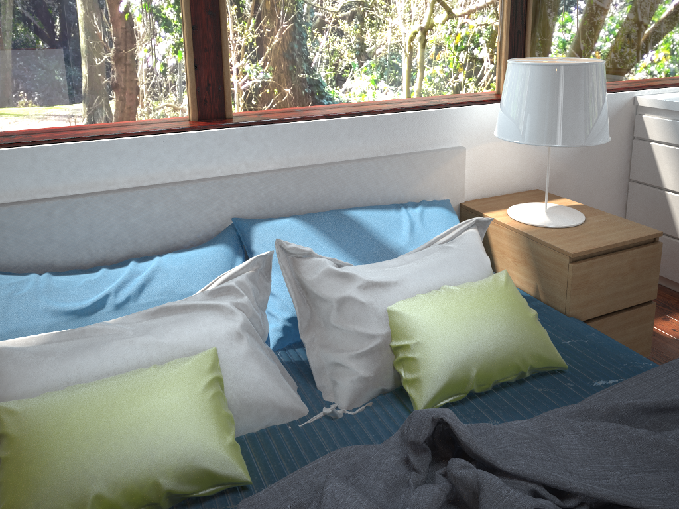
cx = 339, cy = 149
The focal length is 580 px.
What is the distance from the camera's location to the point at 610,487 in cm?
102

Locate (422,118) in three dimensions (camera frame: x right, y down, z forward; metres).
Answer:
(0.33, -0.12, 2.26)

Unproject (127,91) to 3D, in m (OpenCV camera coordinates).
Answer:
(-0.70, -0.19, 1.92)

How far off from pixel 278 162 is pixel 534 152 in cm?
119

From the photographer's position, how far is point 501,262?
2170mm

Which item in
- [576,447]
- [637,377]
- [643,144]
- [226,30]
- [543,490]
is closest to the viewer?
[543,490]

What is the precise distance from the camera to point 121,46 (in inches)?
74.1

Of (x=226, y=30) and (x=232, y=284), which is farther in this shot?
(x=226, y=30)

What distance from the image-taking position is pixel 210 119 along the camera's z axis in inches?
80.1

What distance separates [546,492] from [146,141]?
1.42 m

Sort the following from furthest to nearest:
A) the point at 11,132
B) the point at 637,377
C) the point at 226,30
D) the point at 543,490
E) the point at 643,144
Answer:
the point at 643,144 → the point at 226,30 → the point at 11,132 → the point at 637,377 → the point at 543,490

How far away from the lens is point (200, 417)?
1209 millimetres

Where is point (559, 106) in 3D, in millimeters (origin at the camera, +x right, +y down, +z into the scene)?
(738, -145, 1937)

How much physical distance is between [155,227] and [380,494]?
1.13 metres

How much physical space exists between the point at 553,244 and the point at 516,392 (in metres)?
0.59

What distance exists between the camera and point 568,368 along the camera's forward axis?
1599 mm

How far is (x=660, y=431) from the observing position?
1.19 metres

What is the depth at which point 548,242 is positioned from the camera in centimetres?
194

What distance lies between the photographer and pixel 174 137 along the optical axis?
1870 millimetres

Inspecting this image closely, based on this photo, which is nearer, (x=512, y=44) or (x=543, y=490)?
(x=543, y=490)

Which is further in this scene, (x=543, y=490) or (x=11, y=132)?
(x=11, y=132)

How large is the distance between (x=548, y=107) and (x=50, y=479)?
169cm

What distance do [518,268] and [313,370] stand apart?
91 cm
